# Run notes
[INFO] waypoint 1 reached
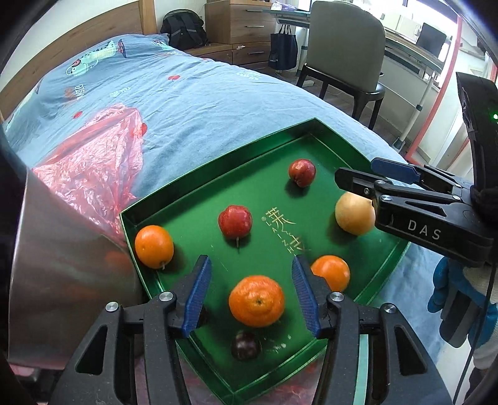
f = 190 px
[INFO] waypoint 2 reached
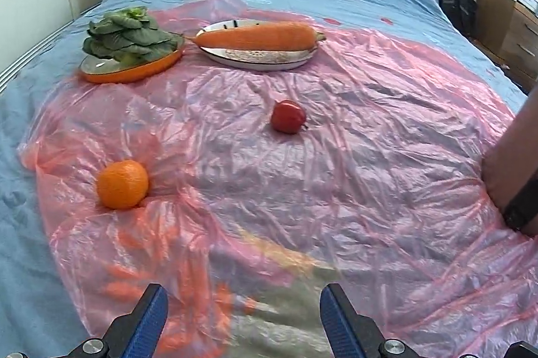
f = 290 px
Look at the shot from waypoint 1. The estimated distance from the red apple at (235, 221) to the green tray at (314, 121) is 20.5 centimetres.
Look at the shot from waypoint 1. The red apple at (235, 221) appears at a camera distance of 17.6 centimetres.
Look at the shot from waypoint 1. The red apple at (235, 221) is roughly 3.3 centimetres across.
